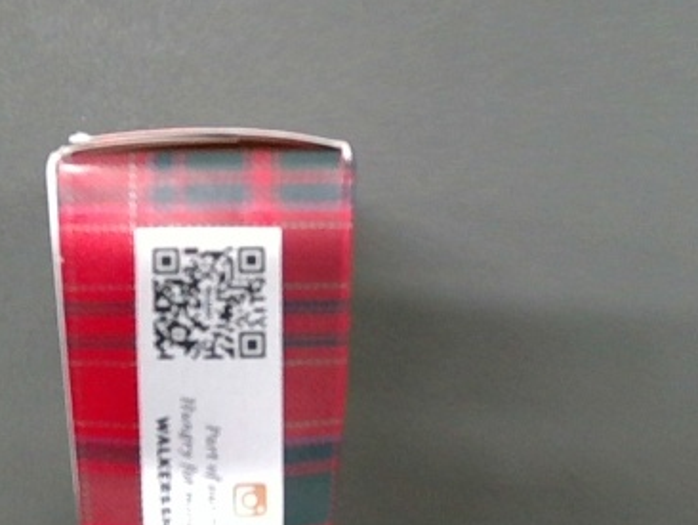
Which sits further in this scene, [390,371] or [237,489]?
[390,371]

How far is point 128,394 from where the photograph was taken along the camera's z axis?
0.097 m

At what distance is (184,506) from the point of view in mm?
99

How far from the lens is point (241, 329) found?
96mm

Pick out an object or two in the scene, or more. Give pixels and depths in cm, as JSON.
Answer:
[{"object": "long dark-red cardboard cookie box", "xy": [203, 415], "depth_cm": 9.8}]

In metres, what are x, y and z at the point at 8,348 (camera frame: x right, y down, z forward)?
(-0.111, 0.028, 0.228)

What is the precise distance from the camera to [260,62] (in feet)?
0.736

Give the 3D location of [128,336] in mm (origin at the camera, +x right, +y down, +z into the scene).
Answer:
(-29, 10, 96)

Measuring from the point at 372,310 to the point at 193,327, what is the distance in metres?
0.146

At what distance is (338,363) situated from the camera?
102mm

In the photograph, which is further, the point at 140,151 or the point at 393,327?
the point at 393,327

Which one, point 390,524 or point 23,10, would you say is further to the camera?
point 390,524

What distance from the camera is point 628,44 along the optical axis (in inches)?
9.30

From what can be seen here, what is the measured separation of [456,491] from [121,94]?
6.65 inches

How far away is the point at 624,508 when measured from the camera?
259mm

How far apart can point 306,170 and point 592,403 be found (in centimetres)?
18.7

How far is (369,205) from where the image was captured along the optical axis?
0.768 feet
